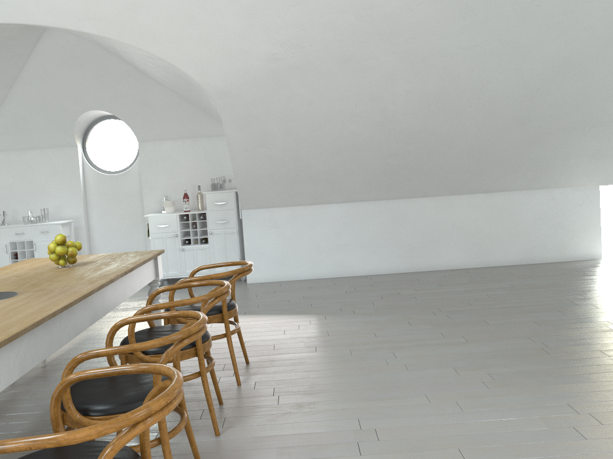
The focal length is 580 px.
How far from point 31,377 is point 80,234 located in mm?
3972

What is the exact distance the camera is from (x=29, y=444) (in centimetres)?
135

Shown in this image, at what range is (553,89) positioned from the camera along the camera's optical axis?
220 inches

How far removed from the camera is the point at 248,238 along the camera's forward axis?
7080 millimetres

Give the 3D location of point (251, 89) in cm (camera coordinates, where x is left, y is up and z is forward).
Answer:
(51, 130, 532)

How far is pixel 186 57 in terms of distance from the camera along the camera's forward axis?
16.2 ft

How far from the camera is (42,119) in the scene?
723 cm

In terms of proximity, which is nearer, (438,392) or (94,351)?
(94,351)

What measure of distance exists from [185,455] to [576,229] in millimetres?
5961

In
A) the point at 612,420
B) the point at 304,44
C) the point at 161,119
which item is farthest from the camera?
the point at 161,119

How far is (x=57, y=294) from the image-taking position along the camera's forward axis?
106 inches

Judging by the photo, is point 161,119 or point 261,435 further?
point 161,119

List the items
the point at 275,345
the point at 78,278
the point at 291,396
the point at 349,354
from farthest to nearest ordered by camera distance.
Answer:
the point at 275,345, the point at 349,354, the point at 291,396, the point at 78,278

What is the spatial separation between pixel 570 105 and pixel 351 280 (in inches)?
119

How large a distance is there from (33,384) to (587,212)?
6313 mm

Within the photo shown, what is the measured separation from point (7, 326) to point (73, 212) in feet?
19.6

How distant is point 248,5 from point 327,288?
3188mm

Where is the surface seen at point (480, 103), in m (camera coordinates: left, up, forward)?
(-1.72, 1.24, 5.70)

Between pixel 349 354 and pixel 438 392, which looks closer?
pixel 438 392

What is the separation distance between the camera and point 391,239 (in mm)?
7119

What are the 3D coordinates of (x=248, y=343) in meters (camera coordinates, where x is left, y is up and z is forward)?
(0.45, -0.89, 4.53)

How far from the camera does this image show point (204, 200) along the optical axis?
7.74 meters

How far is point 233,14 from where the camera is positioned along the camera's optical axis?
4.60 meters
